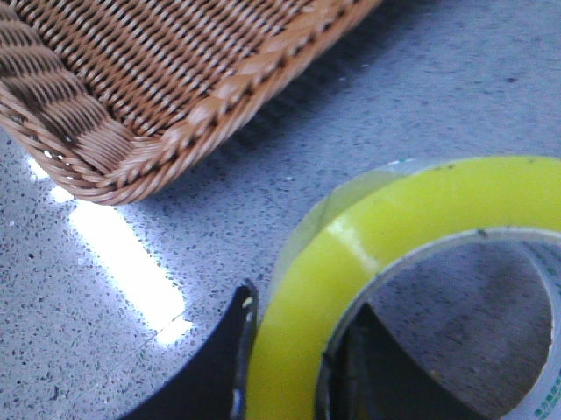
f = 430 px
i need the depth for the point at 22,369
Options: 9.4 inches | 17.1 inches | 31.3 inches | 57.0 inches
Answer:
9.4 inches
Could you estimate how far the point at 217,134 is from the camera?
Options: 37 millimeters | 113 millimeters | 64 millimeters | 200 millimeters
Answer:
200 millimeters
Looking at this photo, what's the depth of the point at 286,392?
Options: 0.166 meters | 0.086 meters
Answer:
0.086 meters
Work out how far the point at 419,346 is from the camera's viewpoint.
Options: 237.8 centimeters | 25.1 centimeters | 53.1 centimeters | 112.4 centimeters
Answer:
25.1 centimeters
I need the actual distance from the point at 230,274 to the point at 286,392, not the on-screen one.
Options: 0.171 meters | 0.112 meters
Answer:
0.171 meters
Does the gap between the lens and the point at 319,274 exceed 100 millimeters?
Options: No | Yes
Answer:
No
